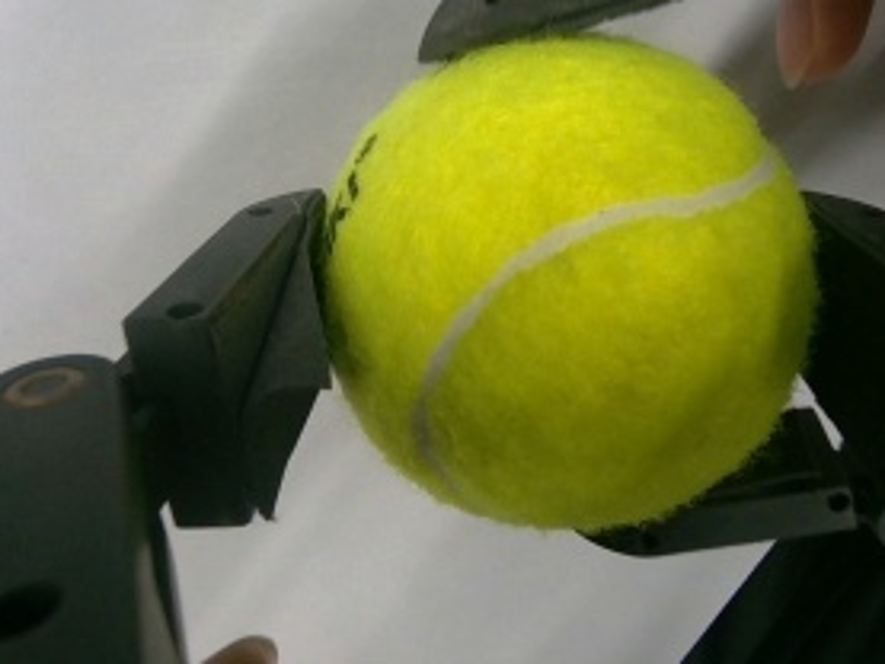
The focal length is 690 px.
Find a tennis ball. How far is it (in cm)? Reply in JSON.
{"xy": [570, 292], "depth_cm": 7.2}
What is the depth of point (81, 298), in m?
0.158
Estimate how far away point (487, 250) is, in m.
0.073
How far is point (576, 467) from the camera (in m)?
0.078
